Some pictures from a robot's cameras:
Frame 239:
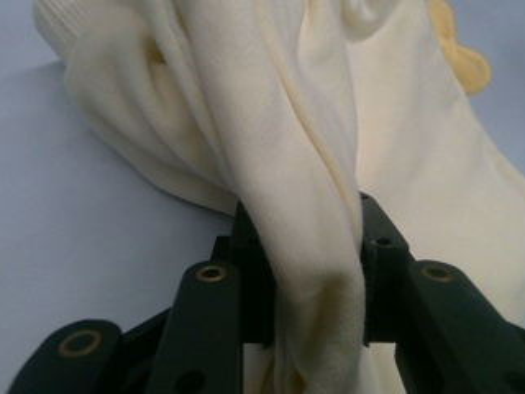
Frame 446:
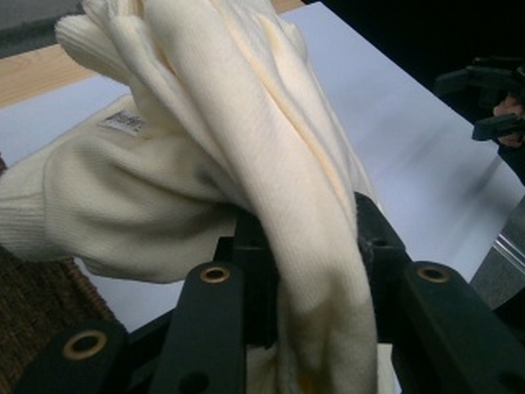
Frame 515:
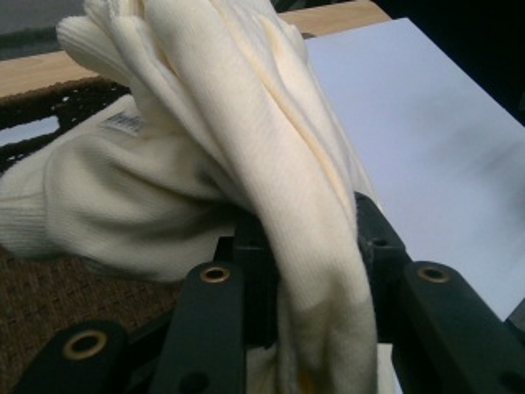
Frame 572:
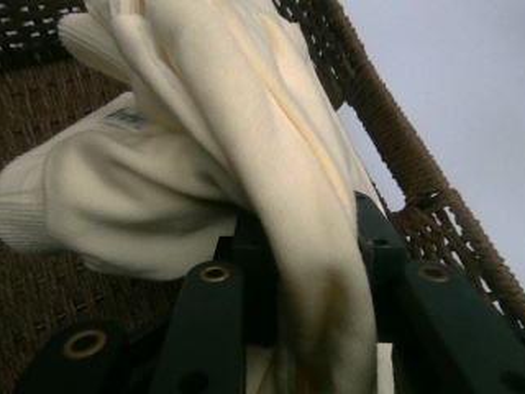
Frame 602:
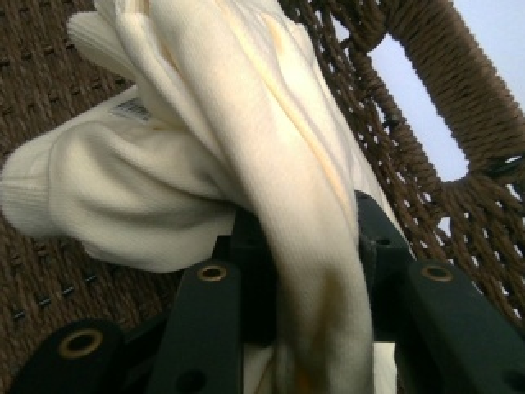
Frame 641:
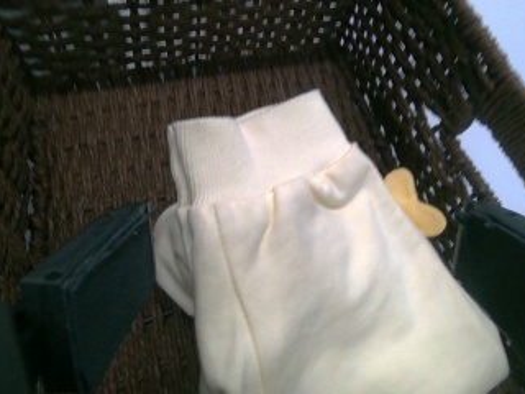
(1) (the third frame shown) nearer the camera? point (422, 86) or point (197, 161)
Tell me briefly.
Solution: It's point (197, 161).
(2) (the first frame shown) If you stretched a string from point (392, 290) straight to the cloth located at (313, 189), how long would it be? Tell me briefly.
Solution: It comes to 2.8 centimetres.
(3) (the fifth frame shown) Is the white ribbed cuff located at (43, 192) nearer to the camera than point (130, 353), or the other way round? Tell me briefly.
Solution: Should be point (130, 353).
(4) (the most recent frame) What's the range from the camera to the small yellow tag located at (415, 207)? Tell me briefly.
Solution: Roughly 21.5 centimetres from the viewpoint.
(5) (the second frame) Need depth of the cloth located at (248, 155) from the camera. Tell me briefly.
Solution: Close to 7.6 centimetres.
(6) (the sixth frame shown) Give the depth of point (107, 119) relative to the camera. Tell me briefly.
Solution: Approximately 25.6 centimetres.
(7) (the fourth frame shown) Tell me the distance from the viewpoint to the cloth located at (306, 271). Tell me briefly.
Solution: Close to 7.5 centimetres.
